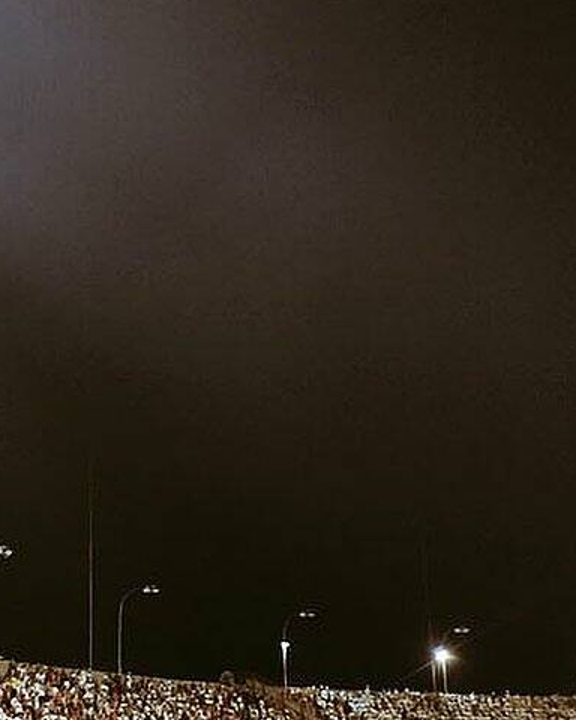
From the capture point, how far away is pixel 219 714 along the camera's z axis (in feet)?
138

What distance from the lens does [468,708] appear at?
51821 millimetres

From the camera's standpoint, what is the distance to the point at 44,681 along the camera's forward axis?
1439 inches

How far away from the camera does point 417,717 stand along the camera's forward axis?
49.7 m

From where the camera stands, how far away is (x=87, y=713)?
116ft

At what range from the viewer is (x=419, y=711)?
5024cm

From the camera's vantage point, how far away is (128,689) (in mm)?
40433
